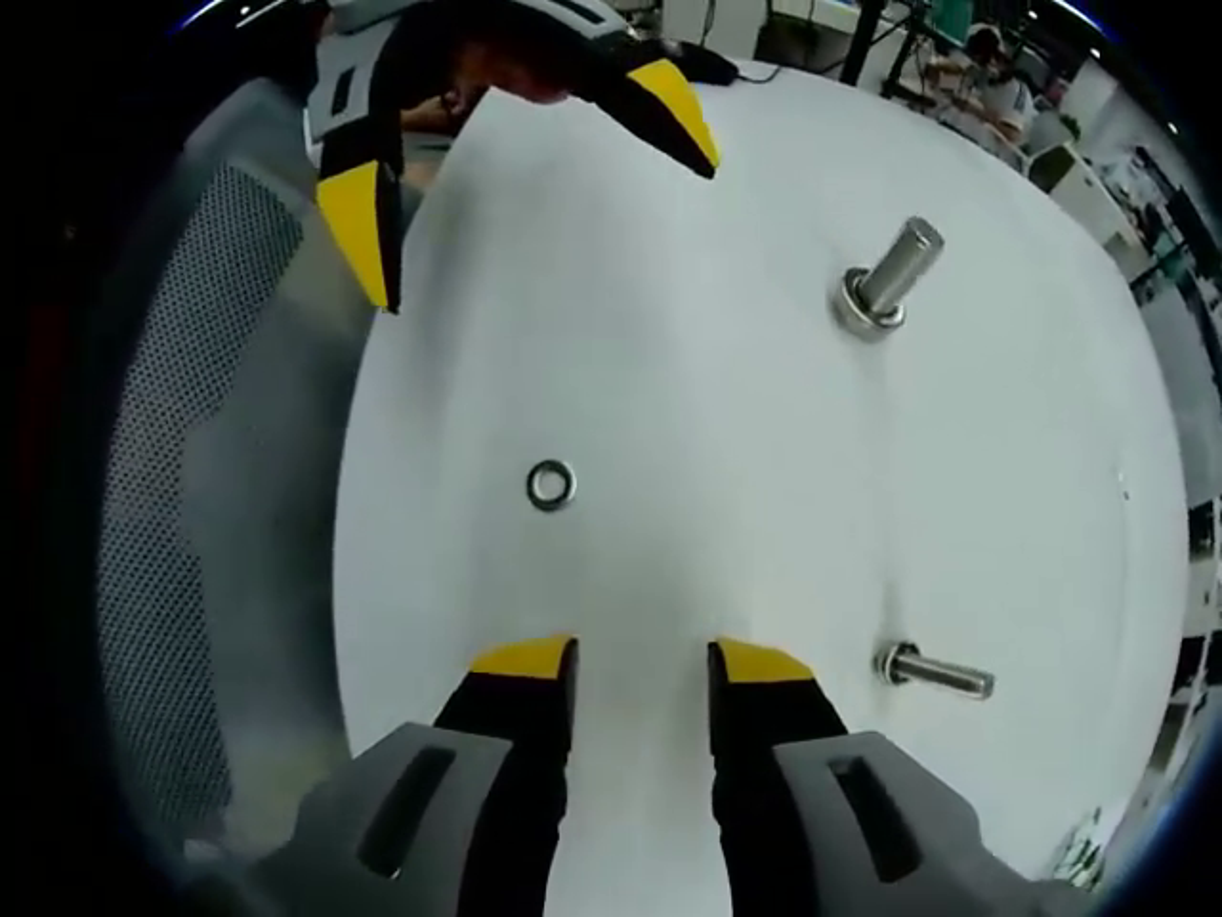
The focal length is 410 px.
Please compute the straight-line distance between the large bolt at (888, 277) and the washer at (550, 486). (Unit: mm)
164 mm
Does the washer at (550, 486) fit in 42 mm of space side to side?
yes
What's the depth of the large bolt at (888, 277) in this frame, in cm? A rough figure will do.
13 cm
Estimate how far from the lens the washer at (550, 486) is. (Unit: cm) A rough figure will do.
15 cm
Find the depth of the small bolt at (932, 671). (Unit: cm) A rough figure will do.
10 cm
